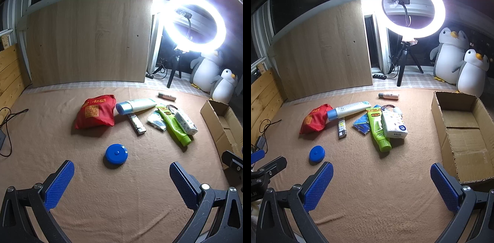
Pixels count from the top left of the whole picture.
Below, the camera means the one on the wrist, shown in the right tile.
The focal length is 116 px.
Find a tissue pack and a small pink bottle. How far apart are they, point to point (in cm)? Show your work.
Tissue pack: pixel (394, 125), depth ≈ 27.3 cm
Small pink bottle: pixel (389, 95), depth ≈ 39.0 cm
Offset in the image plane ≈ 10.9 cm
Depth offset = 39.0 - 27.3 = 11.7 cm
Distance = sqrt(offset in the image plane^2 + depth offset^2) = sqrt(10.9^2 + 11.7^2) = 16.0 cm
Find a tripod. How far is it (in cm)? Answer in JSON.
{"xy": [402, 68], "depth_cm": 42.2}
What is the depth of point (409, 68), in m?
0.54
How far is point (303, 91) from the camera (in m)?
0.51
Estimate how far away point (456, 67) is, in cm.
32.9
